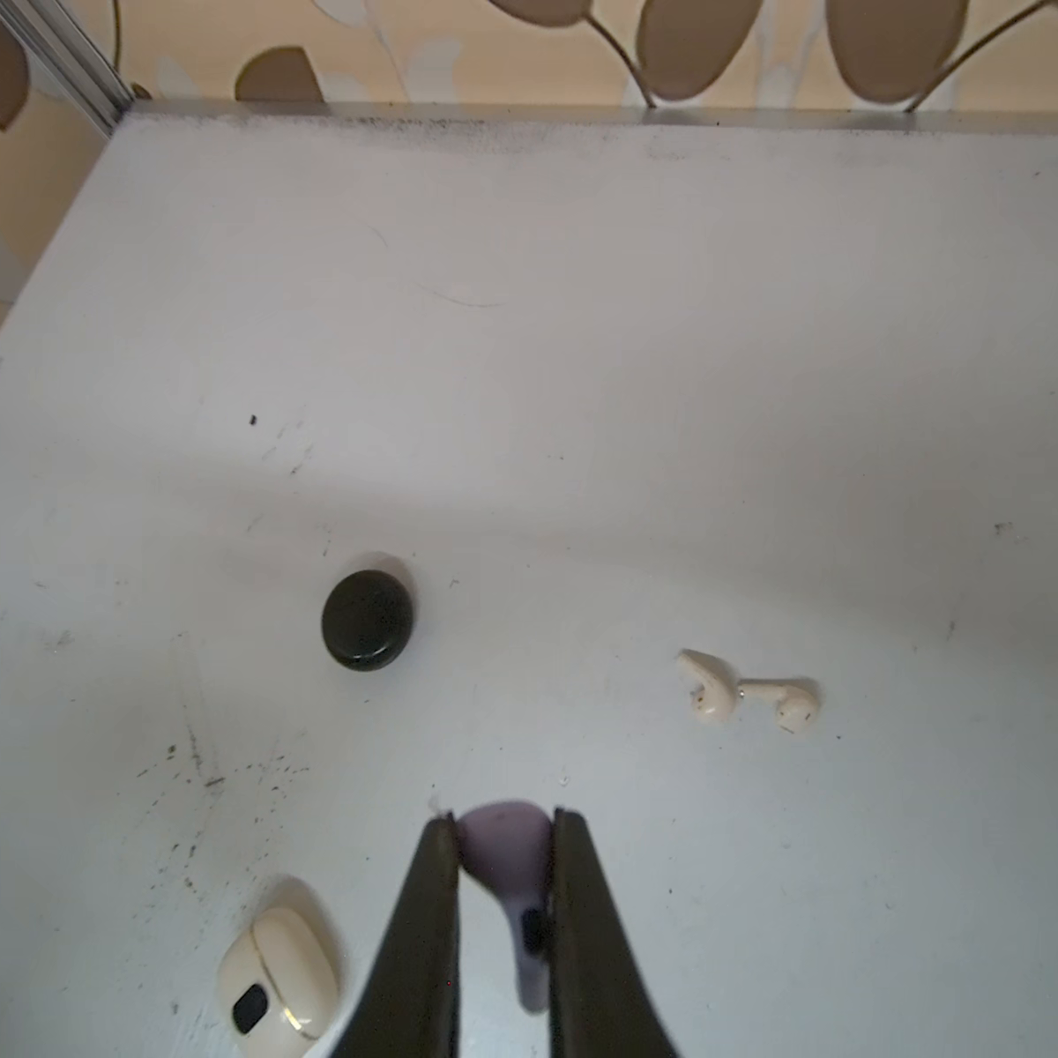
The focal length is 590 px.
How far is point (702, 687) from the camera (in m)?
0.28
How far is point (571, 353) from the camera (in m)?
0.35
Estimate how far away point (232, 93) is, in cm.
53.0
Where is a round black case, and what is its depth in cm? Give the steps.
Pixel: (367, 620)
Opposite edges: (326, 599), (409, 640)
Span in the image = √((409 - 326)² + (640 - 599)²) = 93 px
Actual span ≈ 4.9 cm
Depth = focal length · actual span / span in the image = 590 · 4.9 / 93 = 31.1 cm
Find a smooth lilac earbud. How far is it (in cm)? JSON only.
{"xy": [510, 856], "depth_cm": 9.3}
